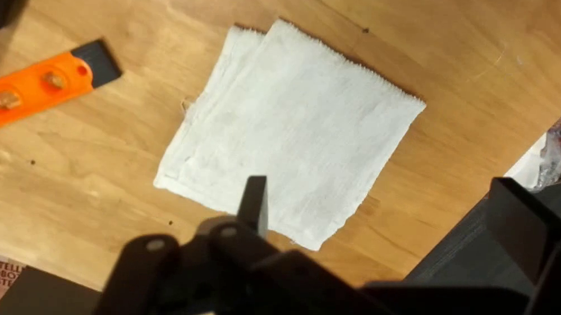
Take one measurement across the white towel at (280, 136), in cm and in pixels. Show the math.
Real size ≈ 21.1 cm
Opposite edges: (201, 94), (372, 184)
Size in pixels = √((372 - 201)² + (184 - 94)²) = 193 px
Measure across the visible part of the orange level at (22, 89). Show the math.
Real size ≈ 4.2 cm
Opposite edges: (15, 72), (32, 113)
Size in pixels = √((32 - 15)² + (113 - 72)²) = 44 px
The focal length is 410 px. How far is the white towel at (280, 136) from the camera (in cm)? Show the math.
Distance from the camera = focal length · real size / size in pixels = 410 · 21.1 / 193 = 44.8 cm
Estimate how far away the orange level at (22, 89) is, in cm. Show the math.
Distance from the camera = focal length · real size / size in pixels = 410 · 4.2 / 44 = 39.1 cm
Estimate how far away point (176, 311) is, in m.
0.110
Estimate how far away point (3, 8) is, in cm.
36.1
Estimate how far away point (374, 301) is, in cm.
7.8
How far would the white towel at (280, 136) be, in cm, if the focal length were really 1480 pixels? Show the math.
Distance from the camera = focal length · real size / size in pixels = 1480 · 21.1 / 193 = 161.8 cm
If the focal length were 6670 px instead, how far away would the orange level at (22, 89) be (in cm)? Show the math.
Distance from the camera = focal length · real size / size in pixels = 6670 · 4.2 / 44 = 636.7 cm
